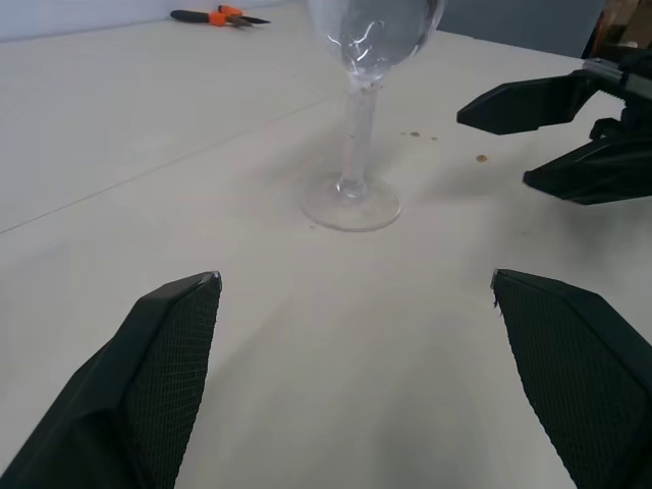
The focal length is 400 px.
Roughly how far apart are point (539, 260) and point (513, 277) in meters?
0.164

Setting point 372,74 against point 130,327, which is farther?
point 372,74

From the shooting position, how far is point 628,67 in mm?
208

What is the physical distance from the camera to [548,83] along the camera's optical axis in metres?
0.222

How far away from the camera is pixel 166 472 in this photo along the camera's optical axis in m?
0.068

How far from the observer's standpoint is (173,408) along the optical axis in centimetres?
7.1

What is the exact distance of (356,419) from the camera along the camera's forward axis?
15.3cm

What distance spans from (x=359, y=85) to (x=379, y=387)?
15.3 centimetres

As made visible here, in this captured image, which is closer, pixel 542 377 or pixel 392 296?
pixel 542 377

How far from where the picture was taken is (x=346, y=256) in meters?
0.230

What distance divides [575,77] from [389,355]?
7.38 inches

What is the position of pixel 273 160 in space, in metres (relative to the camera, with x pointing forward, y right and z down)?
(0.309, -0.040, -0.066)

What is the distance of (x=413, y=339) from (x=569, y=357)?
0.370 feet

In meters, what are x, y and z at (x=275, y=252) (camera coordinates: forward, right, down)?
(0.228, -0.028, 0.003)

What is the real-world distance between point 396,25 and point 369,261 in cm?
12.0

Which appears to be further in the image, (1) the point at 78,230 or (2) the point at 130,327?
(1) the point at 78,230

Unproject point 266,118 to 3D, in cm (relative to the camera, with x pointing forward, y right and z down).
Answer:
(36.9, -5.5, -11.8)

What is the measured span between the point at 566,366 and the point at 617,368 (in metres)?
0.012

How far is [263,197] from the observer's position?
0.885 feet

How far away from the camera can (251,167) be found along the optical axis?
0.298 metres

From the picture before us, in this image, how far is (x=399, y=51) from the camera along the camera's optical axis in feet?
0.644

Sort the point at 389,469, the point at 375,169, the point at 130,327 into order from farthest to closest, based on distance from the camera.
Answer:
the point at 375,169 > the point at 389,469 > the point at 130,327

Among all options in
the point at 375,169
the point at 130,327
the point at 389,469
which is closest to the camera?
the point at 130,327
